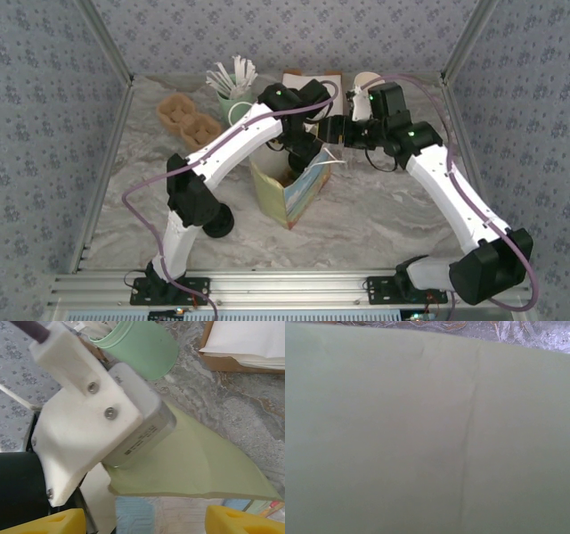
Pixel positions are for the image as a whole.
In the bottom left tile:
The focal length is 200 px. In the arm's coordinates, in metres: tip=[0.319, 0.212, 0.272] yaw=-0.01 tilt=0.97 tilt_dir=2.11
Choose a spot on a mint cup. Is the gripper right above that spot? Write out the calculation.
Mint cup: pixel (142, 341)
Going straight down, the gripper lands at: (255, 510)
Gap right in the picture: about -0.106 m
Gap up in the picture: about 0.286 m
Picture right, in the arm's axes = (cos(yaw), sin(yaw)) = (cos(-0.01), sin(-0.01)) = (1.000, -0.010)
Picture up, in the arm's axes = (-sin(yaw), cos(yaw)) = (0.010, 1.000)
Move = gap right * picture right + gap up * picture up = -0.106 * (1.000, -0.010) + 0.286 * (0.010, 1.000) = (-0.103, 0.287) m
Goal = tip + move = (0.319, 0.212) + (-0.103, 0.287) = (0.216, 0.499) m
Length of the move = sqrt((-0.103)^2 + 0.287^2) = 0.305 m
Lined up (within 0.02 m)? 0.305 >= 0.02, so no
